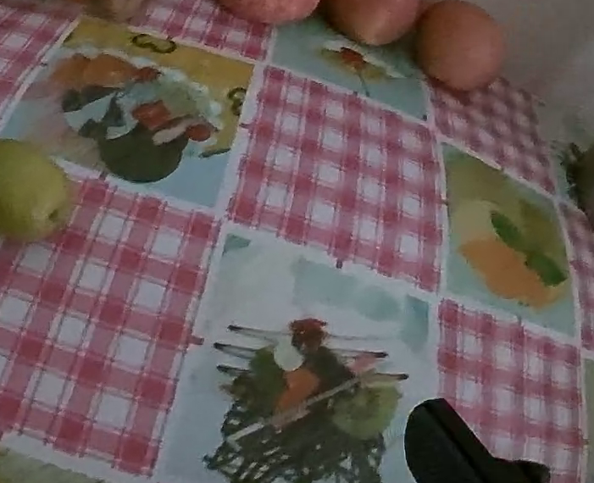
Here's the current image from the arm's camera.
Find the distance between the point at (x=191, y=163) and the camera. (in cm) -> 25.6 cm, roughly.
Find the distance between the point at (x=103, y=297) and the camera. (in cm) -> 20.6 cm, roughly.
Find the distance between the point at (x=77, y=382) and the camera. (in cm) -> 18.5 cm, roughly.
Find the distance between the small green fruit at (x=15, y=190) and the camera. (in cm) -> 17.9 cm, roughly.
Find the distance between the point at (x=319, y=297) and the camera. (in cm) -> 24.7 cm, roughly.
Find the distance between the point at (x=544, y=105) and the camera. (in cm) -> 44.4 cm, roughly.
